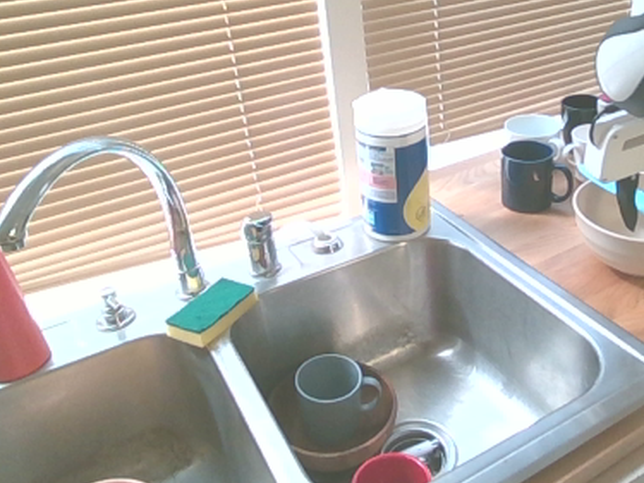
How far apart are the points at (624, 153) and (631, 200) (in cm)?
8.1
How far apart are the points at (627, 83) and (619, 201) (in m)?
0.265
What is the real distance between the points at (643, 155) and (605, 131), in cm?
7.0
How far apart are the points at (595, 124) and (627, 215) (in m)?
0.152
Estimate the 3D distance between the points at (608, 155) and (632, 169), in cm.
4.9
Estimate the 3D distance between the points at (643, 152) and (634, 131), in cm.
3.7
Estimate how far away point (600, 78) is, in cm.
67.3
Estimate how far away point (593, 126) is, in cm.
77.8
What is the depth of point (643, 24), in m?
0.612
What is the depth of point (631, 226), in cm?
86.8
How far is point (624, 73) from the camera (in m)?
0.639
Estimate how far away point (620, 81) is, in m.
0.645
